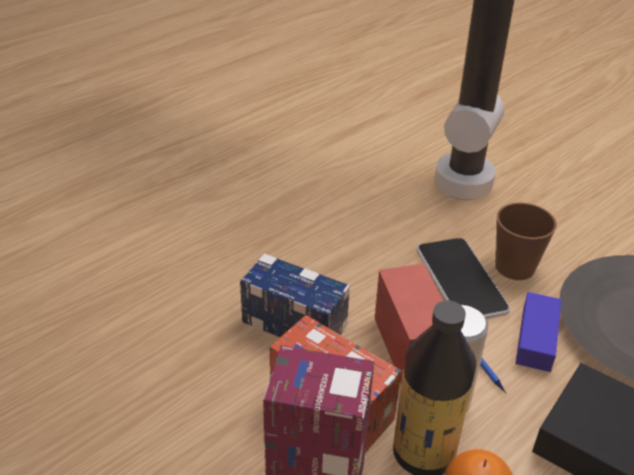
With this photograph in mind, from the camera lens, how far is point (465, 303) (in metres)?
1.015

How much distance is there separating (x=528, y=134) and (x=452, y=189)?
254mm

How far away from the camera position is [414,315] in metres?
0.889

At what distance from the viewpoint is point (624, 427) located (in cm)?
82.2

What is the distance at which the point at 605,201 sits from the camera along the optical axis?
3.971 ft

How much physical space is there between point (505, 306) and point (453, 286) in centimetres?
7.3

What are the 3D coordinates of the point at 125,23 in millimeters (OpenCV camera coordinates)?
(-414, -463, 1675)

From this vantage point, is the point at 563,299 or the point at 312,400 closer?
the point at 312,400

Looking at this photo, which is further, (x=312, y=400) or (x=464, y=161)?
(x=464, y=161)

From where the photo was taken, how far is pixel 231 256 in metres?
1.089

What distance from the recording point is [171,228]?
1.135 metres

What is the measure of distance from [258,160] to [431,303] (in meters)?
0.482

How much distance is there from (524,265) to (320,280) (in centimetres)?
29.0

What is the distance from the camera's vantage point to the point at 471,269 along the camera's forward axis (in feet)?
3.499

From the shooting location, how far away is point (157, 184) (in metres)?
1.218

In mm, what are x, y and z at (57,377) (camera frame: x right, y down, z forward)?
(-305, 165, 914)
